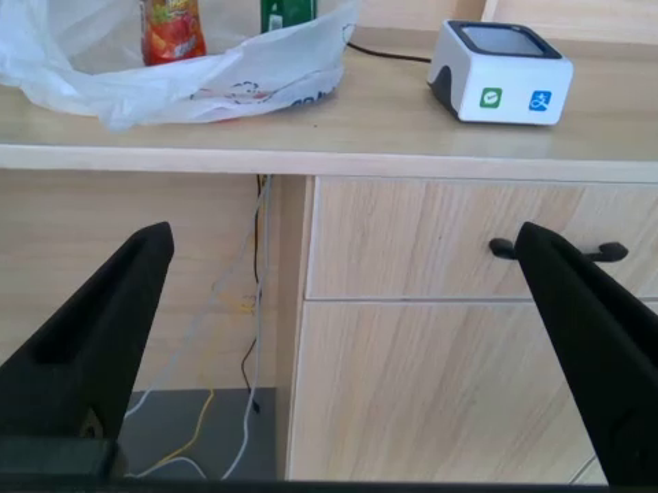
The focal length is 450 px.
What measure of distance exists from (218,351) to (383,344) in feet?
2.432

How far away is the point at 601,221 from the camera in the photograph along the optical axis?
0.406 meters

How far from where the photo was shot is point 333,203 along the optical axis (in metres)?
0.368

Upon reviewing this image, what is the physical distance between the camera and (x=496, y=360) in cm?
53.3

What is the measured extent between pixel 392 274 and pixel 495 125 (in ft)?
0.531

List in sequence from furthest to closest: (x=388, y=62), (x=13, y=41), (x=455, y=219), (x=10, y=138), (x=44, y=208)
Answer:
1. (x=44, y=208)
2. (x=388, y=62)
3. (x=455, y=219)
4. (x=10, y=138)
5. (x=13, y=41)

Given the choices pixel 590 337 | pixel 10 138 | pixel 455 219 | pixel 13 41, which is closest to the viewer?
pixel 590 337

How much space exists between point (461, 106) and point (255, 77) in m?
0.180

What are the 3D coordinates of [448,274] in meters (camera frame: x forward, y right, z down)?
(0.433, 0.115, 0.028)

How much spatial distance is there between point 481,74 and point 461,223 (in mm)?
127

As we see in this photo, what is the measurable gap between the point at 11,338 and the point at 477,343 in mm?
1123

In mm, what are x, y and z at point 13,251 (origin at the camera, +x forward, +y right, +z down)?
(905, -661, 11)

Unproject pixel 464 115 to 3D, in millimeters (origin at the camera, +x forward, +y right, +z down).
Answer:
(398, 119, -114)

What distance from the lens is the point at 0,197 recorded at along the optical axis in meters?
0.824

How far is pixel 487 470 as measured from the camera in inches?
27.73

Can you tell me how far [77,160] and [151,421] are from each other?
98.0 cm

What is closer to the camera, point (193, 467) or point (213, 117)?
point (213, 117)

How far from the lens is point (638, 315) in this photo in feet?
0.321

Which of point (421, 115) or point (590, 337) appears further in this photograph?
point (421, 115)

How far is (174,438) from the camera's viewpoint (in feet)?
3.570

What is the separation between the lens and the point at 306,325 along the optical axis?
1.514 feet

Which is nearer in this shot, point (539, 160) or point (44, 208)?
point (539, 160)

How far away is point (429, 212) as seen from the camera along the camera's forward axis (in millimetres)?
383
